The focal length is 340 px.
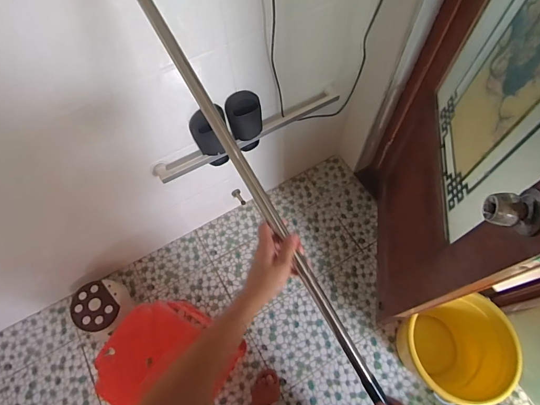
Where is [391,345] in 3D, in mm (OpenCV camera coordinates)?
(505, 593, 1383)

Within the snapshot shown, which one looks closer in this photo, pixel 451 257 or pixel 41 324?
pixel 451 257

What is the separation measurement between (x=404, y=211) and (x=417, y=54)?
585mm

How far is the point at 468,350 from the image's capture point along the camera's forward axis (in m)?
1.23

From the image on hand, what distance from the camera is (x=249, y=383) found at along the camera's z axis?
4.346 feet

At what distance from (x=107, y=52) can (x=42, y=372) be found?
1.30 meters

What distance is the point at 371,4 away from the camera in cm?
96.7

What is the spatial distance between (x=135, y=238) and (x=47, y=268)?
1.217ft

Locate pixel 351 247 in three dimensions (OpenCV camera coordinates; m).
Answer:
(0.380, 0.207, 1.544)

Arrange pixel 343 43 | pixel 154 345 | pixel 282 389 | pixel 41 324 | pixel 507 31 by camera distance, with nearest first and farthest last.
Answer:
pixel 507 31 → pixel 154 345 → pixel 343 43 → pixel 282 389 → pixel 41 324

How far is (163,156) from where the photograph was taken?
110.1 cm

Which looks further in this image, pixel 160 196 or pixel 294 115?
pixel 160 196

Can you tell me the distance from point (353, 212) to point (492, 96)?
97.4 cm

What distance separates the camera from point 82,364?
138.4 centimetres

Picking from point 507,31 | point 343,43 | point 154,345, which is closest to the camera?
point 507,31

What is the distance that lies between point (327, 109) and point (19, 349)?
1589mm

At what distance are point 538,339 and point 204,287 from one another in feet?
4.17

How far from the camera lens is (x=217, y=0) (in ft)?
2.46

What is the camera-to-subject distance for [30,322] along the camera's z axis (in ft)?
4.81

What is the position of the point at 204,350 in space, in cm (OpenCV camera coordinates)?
(-8.0, 18.0, 41.1)

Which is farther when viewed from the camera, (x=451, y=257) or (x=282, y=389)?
(x=282, y=389)

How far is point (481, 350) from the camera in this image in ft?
3.92

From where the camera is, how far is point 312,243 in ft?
5.11
